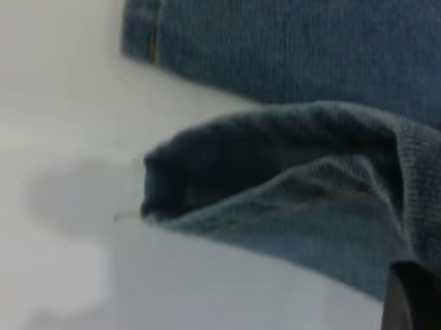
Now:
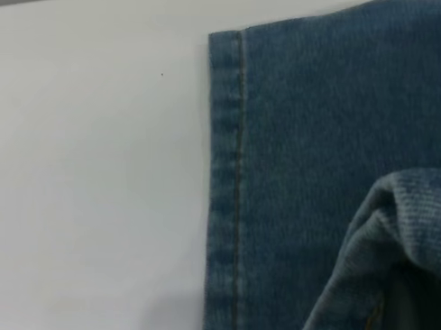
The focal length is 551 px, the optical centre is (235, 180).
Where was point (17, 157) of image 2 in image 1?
out of view
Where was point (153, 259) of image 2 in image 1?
out of view
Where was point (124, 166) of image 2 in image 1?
out of view
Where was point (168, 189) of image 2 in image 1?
out of view
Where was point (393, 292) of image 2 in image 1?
on the gripper
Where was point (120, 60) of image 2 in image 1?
out of view
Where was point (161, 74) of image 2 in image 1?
out of view
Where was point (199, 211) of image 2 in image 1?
out of view
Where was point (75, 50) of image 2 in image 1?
out of view
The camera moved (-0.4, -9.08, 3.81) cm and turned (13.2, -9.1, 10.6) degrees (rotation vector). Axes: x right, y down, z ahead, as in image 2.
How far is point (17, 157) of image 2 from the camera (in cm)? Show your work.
Match in image 1: out of view, so can't triangulate
Estimated depth ≈ 25.8 cm
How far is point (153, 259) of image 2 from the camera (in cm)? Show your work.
Match in image 1: out of view, so can't triangulate
Estimated depth ≈ 24.3 cm
